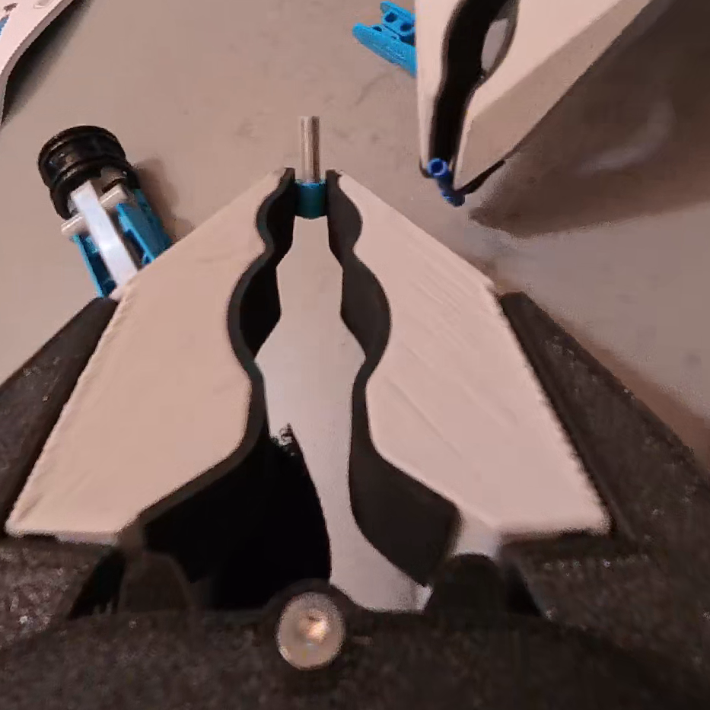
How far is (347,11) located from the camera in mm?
216

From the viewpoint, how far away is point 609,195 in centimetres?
17.2

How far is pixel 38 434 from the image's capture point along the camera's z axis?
7.4 cm

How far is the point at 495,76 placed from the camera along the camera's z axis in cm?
13.1

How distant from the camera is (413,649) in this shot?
0.186 ft

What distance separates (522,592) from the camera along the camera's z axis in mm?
67

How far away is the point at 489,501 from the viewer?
72mm

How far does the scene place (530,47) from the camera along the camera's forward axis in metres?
0.12
